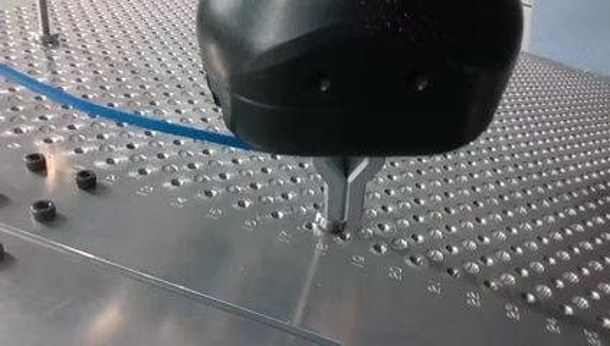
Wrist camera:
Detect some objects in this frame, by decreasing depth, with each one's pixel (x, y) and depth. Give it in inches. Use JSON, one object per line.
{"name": "metal post", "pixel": [46, 36], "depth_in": 14.4}
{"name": "black socket head screw", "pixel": [33, 162], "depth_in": 9.0}
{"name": "black socket head screw", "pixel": [85, 179], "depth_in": 8.8}
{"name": "black socket head screw", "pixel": [42, 211], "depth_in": 7.9}

